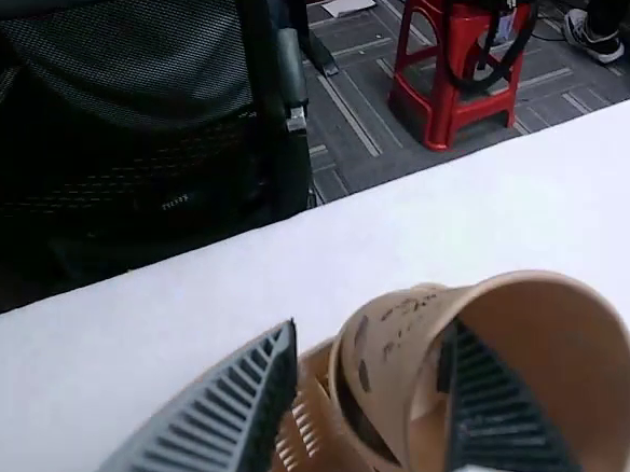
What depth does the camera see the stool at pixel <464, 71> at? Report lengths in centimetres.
Roughly 130.6 cm
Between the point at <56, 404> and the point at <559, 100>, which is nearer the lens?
The point at <56, 404>
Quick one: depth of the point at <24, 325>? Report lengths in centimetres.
Roughly 40.2 cm
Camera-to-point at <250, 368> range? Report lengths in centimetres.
Roughly 11.1 cm
